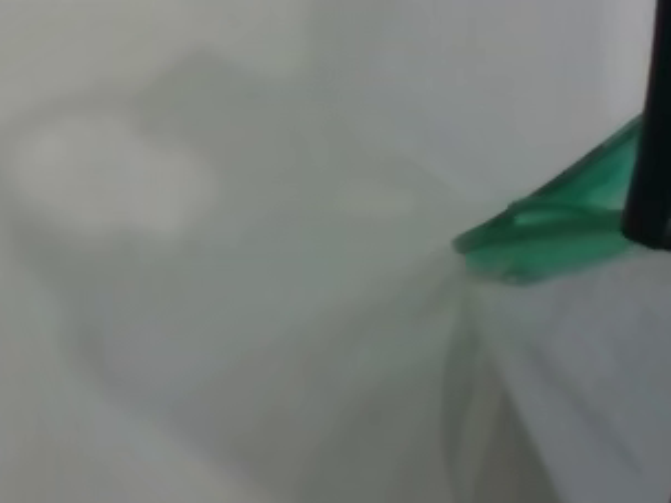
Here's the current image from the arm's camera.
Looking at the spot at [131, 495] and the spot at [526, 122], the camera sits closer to the spot at [131, 495].
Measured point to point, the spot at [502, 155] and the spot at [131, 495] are one hundred twenty-two millimetres apart.
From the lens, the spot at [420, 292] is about three hundred eight millimetres away.
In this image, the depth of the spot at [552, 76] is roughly three hundred forty-two millimetres.
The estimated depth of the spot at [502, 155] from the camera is three hundred twenty-nine millimetres.
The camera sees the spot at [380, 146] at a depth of three hundred twenty-six millimetres.
